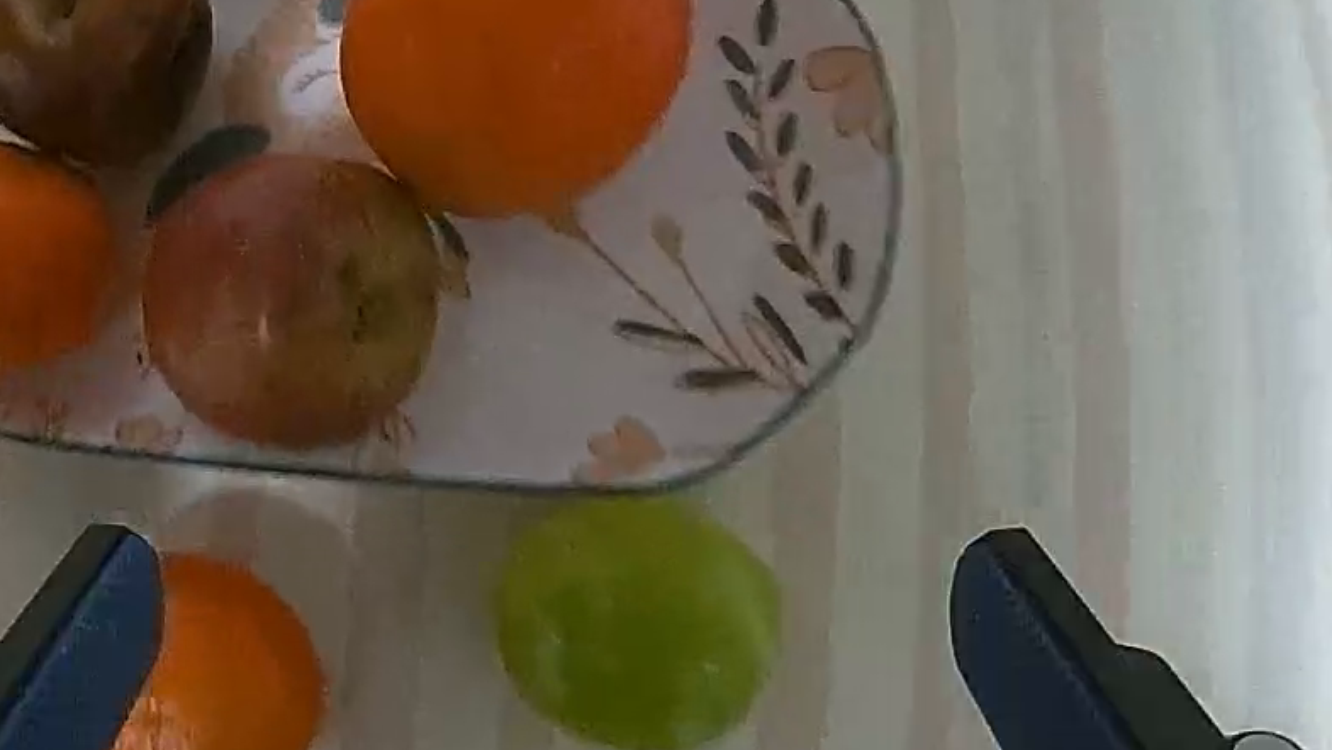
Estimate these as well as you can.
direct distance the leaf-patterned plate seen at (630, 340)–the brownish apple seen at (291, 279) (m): 0.088
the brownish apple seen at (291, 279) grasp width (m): 0.065
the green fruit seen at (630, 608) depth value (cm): 20.3
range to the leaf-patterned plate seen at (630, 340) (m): 0.256
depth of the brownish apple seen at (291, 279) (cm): 20.6
